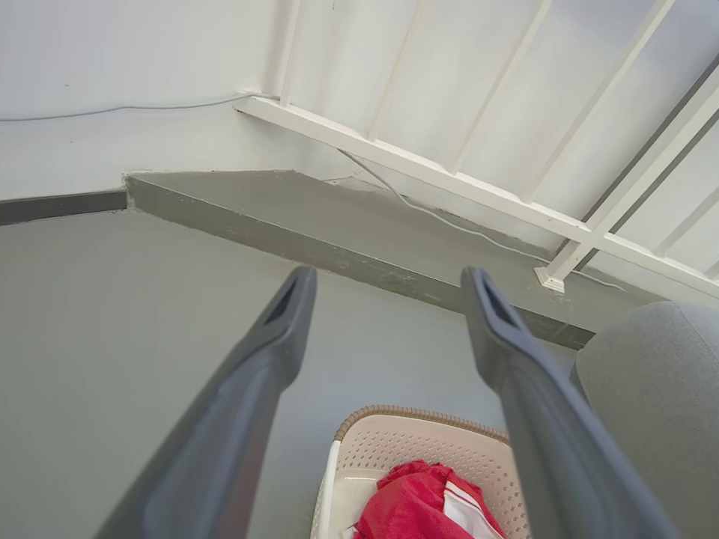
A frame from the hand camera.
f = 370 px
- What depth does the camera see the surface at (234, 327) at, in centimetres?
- 63.0 centimetres.
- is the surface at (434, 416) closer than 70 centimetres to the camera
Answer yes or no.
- Yes.
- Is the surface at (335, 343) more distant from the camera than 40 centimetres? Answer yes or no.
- Yes.
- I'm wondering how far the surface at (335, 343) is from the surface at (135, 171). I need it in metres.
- 0.500 metres.
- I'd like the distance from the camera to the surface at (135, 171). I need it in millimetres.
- 699 millimetres.
